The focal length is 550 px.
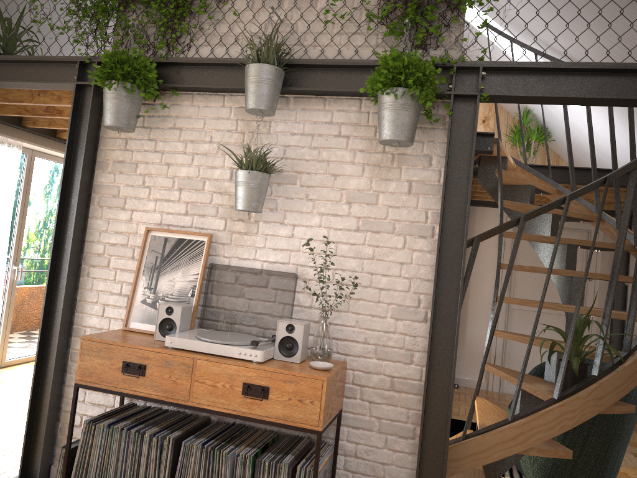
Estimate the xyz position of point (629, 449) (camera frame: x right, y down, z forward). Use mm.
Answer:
(2913, 2183, 5157)

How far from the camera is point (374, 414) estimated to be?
9.11 feet

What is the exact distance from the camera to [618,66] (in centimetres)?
255

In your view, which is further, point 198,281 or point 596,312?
point 596,312

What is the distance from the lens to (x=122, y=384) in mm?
2641

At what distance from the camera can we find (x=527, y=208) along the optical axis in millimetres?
4038

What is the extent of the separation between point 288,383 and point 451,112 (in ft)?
4.96

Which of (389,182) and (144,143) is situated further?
(144,143)

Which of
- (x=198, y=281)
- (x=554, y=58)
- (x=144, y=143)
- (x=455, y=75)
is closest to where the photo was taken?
(x=455, y=75)

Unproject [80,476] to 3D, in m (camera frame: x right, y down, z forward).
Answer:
(-1.16, 1.27, 2.68)

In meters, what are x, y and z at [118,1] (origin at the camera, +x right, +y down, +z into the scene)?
(-1.17, -1.26, 3.23)

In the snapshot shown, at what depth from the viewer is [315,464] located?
2.37 metres

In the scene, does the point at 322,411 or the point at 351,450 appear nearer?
the point at 322,411

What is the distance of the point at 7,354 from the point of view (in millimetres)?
5661

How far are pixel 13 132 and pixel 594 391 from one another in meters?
5.08

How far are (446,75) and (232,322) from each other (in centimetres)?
171

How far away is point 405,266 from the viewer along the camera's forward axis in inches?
111

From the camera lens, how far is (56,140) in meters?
5.62

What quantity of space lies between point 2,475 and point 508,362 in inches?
226

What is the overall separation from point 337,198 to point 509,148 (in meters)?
5.02

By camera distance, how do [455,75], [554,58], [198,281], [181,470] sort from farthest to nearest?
1. [554,58]
2. [198,281]
3. [455,75]
4. [181,470]

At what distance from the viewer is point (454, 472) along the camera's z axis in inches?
109

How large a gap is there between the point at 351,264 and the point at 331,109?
33.3 inches
